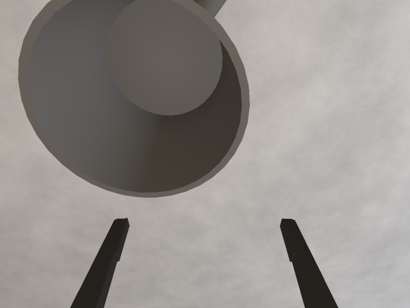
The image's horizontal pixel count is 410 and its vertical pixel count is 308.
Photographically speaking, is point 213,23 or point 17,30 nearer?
point 213,23

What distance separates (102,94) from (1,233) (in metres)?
0.215

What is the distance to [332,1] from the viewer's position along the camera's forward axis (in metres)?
0.163

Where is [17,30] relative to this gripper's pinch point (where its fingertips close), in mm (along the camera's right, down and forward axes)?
(-123, -111, 52)

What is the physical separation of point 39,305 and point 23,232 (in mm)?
138

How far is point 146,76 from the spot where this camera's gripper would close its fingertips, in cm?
11.5

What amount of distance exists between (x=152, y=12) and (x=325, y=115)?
148mm

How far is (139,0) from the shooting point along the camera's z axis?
0.157 meters

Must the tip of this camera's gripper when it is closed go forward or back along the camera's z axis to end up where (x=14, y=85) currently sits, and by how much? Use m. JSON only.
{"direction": "forward", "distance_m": 0.071}

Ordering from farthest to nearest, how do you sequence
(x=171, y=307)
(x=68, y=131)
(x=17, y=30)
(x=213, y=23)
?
(x=171, y=307)
(x=17, y=30)
(x=68, y=131)
(x=213, y=23)

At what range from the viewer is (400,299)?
342 millimetres

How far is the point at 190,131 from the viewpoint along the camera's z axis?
0.536 ft

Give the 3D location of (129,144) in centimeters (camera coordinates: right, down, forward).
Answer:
(-4.4, -0.6, 14.8)

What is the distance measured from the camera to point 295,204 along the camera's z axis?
0.251 meters

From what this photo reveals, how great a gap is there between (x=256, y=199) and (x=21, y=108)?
0.695ft

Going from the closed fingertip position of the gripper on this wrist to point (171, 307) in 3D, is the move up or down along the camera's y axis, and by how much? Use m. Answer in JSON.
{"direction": "down", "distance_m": 0.173}

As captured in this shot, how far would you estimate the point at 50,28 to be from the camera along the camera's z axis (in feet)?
0.287

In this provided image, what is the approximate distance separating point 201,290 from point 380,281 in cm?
22.5

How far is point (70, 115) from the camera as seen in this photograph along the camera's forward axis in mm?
121

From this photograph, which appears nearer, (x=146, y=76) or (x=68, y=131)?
(x=68, y=131)

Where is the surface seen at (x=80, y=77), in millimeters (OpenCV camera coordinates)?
(-65, -40, 134)

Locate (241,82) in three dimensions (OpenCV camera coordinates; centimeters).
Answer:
(1.3, -2.6, 9.2)

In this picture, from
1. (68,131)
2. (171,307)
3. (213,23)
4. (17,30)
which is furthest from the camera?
(171,307)

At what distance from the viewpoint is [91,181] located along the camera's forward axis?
0.371ft

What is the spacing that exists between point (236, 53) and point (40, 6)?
0.485 feet

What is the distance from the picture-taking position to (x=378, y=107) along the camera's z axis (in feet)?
0.657
